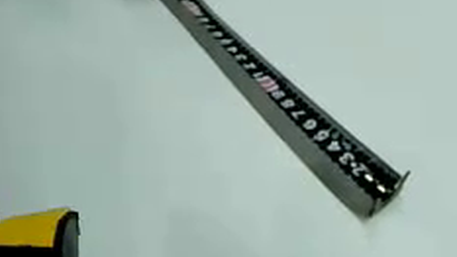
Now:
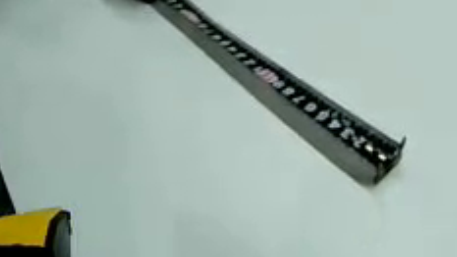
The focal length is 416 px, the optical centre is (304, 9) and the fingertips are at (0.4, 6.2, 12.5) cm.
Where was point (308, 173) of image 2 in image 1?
[304, 193]
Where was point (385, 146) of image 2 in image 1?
[386, 177]
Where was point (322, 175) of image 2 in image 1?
[317, 198]
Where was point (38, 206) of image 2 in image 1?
[41, 205]
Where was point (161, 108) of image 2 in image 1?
[151, 106]
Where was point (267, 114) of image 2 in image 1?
[264, 126]
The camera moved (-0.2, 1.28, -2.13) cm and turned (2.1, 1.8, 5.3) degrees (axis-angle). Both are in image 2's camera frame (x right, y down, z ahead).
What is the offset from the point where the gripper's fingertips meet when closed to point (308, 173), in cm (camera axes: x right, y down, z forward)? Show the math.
Match in image 1: (304, 193)
Lens distortion: too large to triangulate
Estimated depth ≈ 21.7 cm
Right of the camera ≈ 0.3 cm
Down from the camera ≈ 9.0 cm
Offset = (right, down, depth) − fingertips = (0.3, 9.0, 21.7) − (0.4, 6.2, 12.5) = (-0.1, 2.8, 9.2) cm
If I closed now, would that point be between the fingertips? no
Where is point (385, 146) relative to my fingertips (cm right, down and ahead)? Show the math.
Match in image 1: (386, 177)
Lens distortion: too large to triangulate
Estimated depth ≈ 22.3 cm
Right of the camera ≈ 4.6 cm
Down from the camera ≈ 7.7 cm
Offset = (right, down, depth) − fingertips = (4.6, 7.7, 22.3) − (0.4, 6.2, 12.5) = (4.2, 1.5, 9.8) cm
If I closed now, would that point be between the fingertips? no
